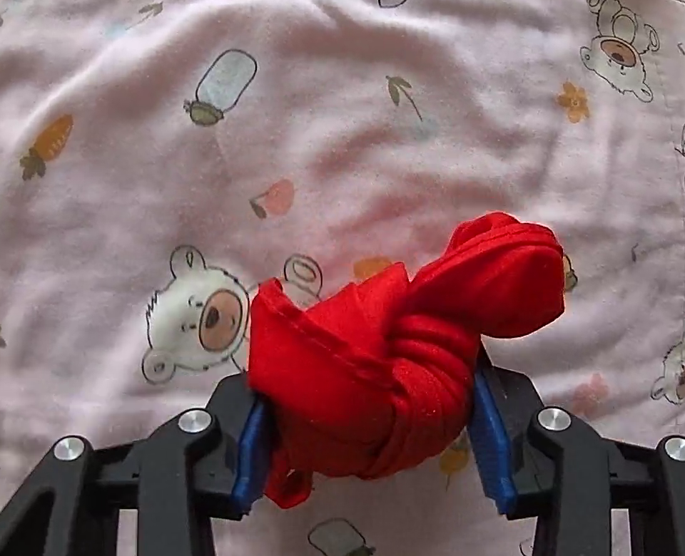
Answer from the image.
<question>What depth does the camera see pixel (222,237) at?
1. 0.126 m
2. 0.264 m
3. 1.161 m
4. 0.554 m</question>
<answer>1.</answer>
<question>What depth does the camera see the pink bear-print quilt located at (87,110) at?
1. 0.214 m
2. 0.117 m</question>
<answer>2.</answer>
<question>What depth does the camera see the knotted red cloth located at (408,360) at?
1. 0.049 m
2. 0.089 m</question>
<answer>2.</answer>
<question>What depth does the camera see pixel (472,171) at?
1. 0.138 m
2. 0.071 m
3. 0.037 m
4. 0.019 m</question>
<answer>1.</answer>
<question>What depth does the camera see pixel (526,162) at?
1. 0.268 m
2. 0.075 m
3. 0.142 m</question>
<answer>3.</answer>
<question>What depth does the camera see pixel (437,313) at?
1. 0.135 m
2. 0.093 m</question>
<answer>2.</answer>
